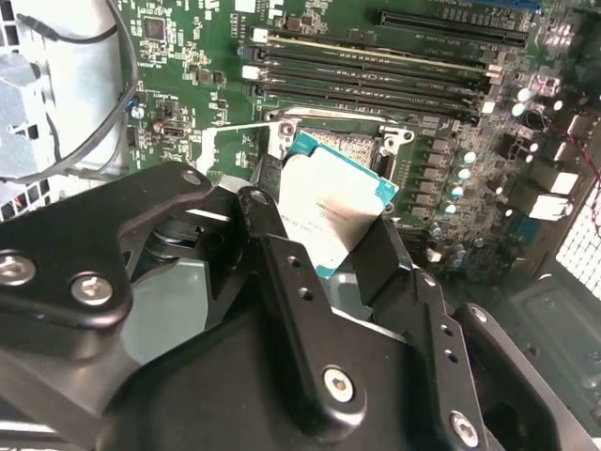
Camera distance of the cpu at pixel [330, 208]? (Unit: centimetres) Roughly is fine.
15 cm.
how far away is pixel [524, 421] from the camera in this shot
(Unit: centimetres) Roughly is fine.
9 cm.
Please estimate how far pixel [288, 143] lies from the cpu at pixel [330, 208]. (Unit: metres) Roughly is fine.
0.12 m.
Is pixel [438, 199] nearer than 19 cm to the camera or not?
No.
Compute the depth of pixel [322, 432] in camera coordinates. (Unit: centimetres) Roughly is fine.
6 cm.
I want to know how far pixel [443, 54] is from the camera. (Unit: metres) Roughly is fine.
0.23 m.
